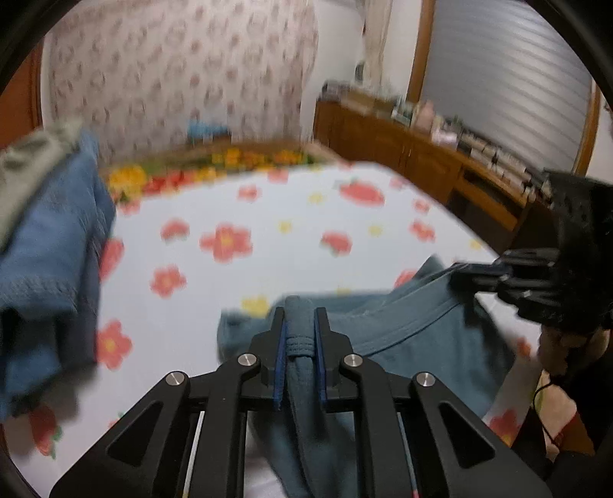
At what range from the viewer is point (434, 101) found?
4.399 feet

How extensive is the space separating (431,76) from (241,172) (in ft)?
5.62

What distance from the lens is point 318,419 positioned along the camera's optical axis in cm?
9.9

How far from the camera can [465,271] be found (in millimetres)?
158

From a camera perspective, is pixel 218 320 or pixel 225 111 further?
pixel 225 111

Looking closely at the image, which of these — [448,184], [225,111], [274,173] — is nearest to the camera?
[274,173]

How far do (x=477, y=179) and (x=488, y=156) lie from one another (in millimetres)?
296

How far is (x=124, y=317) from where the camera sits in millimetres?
150

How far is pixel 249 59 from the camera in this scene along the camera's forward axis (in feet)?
4.47

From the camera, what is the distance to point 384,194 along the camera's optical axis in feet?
1.19

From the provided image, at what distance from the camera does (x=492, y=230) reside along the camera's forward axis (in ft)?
3.96

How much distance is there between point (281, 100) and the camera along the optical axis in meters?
1.72

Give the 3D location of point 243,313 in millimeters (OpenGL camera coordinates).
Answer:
(-43, -41, -173)

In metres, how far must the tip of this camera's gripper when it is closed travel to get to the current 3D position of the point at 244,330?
0.05

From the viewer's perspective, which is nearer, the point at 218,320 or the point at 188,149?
the point at 218,320

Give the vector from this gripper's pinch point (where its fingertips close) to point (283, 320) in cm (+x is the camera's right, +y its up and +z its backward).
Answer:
(-0.8, 0.6, 2.1)

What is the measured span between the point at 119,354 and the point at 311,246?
0.665 feet

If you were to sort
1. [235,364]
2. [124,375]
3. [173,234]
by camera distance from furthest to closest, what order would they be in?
[173,234] > [124,375] > [235,364]

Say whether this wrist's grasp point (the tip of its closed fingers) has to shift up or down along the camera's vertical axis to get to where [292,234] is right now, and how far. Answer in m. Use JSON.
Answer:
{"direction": "up", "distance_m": 0.062}

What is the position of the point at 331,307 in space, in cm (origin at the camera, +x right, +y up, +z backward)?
(2.4, -3.7, -18.0)

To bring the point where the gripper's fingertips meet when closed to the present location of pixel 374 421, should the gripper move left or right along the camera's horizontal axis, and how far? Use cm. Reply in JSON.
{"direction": "right", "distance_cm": 2.0}

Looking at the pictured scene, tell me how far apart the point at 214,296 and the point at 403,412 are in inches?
6.30

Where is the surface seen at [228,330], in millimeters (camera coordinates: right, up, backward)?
(-50, -49, -155)

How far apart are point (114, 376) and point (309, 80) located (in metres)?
2.35

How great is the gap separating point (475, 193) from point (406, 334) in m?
1.31

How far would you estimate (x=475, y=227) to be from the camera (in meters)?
1.33

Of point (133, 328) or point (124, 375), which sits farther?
point (133, 328)
